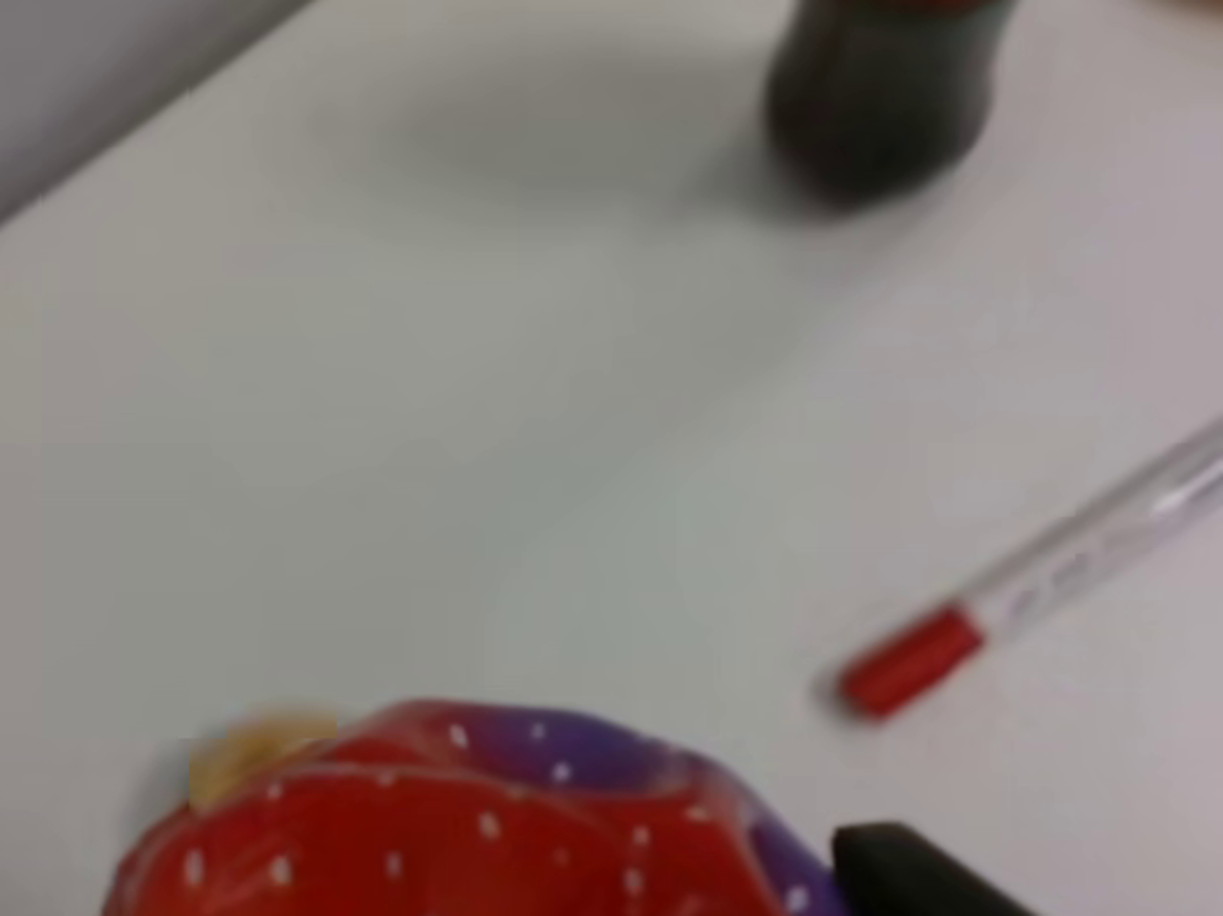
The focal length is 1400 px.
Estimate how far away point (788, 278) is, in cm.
40.5
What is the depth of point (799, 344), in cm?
39.9
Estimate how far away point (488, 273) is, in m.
0.417
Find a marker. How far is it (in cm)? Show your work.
Location: (1039, 580)
Opposite edges: (1021, 546), (1061, 608)
Size in pixels = sqrt((1061 - 1021)**2 + (608 - 546)**2) = 74 px
Real size ~ 1.9 cm
Depth = focal length * real size / size in pixels = 1400 * 1.9 / 74 = 35.9 cm
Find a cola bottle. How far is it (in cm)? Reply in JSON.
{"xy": [889, 95], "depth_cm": 37.3}
